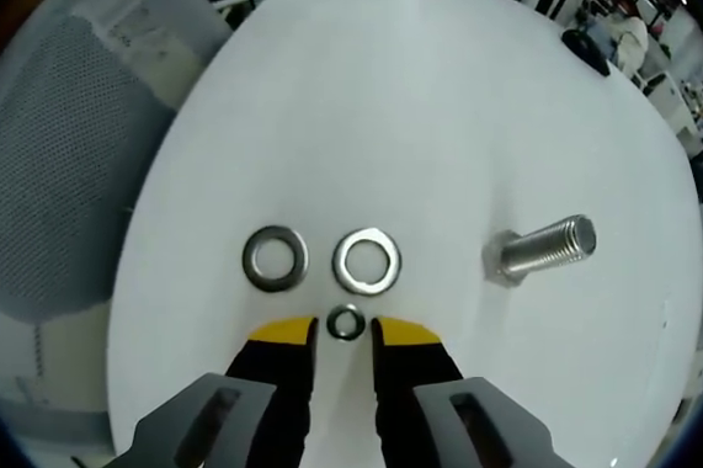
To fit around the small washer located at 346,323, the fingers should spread 0.8 inches.
